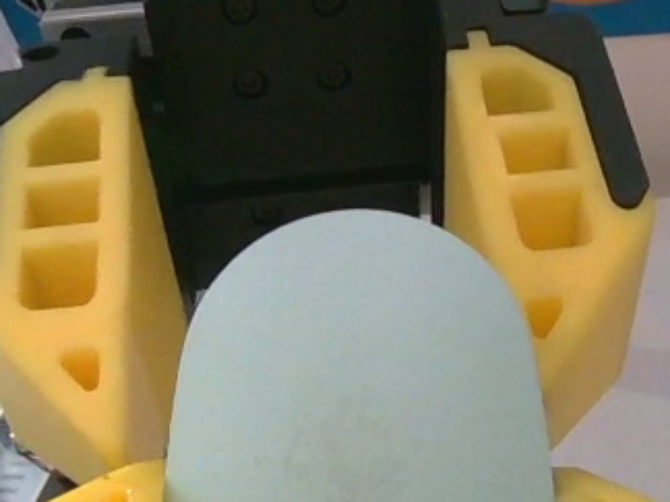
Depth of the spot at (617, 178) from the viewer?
~11.4 cm
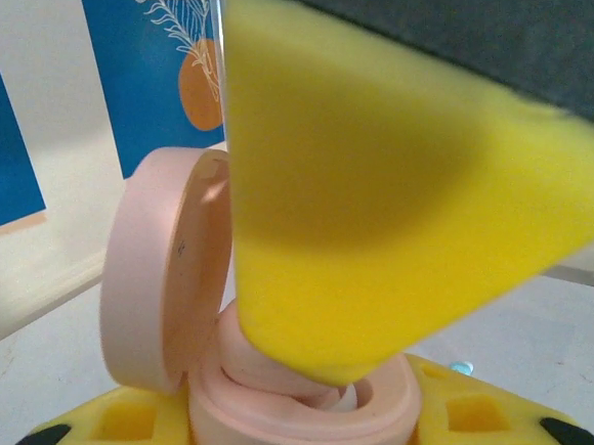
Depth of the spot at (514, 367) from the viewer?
~42.2 cm
